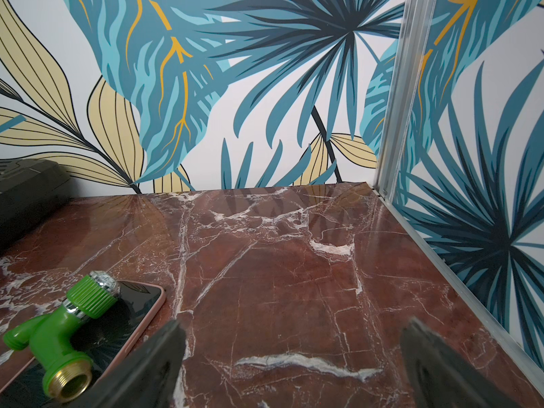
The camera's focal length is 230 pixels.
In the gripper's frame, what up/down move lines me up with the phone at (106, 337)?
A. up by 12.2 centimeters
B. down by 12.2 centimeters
B.
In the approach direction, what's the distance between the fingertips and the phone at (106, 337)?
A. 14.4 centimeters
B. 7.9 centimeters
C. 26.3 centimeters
B.
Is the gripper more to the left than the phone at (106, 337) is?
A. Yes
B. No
B.
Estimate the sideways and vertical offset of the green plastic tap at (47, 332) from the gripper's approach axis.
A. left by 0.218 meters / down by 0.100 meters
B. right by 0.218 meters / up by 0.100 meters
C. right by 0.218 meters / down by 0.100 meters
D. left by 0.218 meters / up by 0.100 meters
A.
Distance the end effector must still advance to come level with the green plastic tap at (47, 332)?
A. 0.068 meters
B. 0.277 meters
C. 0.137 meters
A.
